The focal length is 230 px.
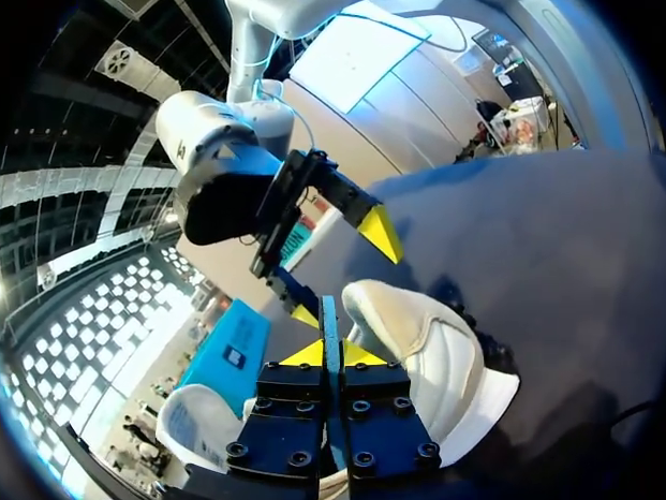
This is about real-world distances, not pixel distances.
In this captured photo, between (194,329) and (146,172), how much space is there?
4.436m

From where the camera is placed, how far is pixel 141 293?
16.683 ft

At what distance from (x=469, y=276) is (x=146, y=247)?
8501 millimetres

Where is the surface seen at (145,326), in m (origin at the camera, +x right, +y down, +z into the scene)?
(-5.457, 2.189, 4.617)

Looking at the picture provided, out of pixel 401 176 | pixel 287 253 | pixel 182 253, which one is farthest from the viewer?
pixel 182 253

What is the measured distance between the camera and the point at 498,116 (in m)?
1.490

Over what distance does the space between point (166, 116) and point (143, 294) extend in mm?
7652

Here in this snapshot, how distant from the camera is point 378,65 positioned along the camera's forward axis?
1.286 metres

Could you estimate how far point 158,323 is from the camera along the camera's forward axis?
4.856m

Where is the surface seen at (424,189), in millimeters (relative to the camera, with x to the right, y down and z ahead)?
(197, -132, 452)

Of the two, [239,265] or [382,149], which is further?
[239,265]

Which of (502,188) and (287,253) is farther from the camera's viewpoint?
(287,253)

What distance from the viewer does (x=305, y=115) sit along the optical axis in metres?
1.809

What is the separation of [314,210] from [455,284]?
1.893 meters

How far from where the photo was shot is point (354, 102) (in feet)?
5.095

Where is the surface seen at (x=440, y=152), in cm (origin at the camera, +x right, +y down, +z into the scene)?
(112.3, -102.5, 203.9)

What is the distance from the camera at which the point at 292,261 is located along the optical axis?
174.7 centimetres

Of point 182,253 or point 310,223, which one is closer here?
point 310,223

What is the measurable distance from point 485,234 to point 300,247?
1.591 meters

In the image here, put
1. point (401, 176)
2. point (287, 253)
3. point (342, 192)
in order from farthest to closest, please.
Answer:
point (287, 253) > point (401, 176) > point (342, 192)

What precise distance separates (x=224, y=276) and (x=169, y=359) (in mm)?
4427

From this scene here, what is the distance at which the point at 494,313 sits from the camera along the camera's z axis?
0.482ft

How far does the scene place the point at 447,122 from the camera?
1.941 m
